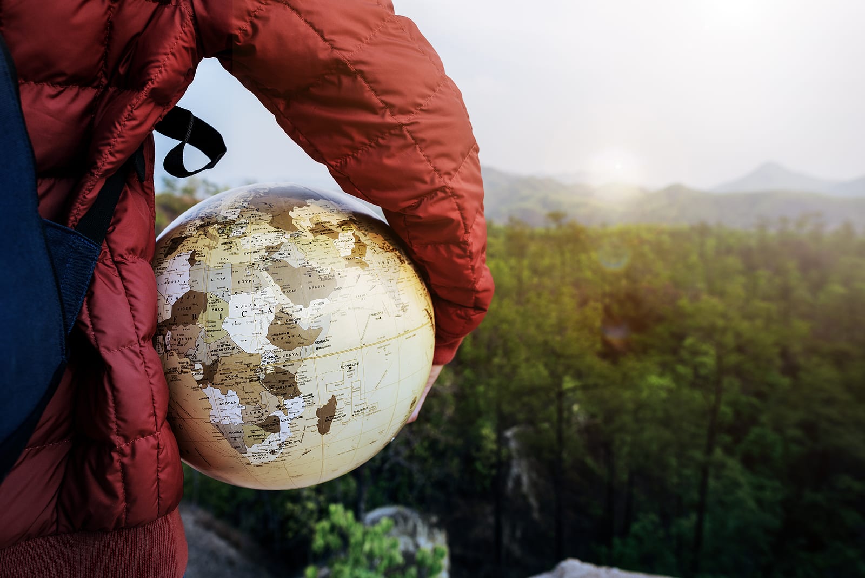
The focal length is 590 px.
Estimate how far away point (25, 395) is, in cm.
39.2
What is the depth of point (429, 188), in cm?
53.1
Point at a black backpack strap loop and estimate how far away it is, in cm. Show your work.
Location: (190, 136)
Opposite edges: (168, 112), (210, 168)
Size in the image = √((210 - 168)² + (168 - 112)²) = 70 px
Real size ≈ 6.5 cm
Depth = focal length · real size / size in the image = 590 · 6.5 / 70 = 54.8 cm
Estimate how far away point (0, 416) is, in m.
0.382
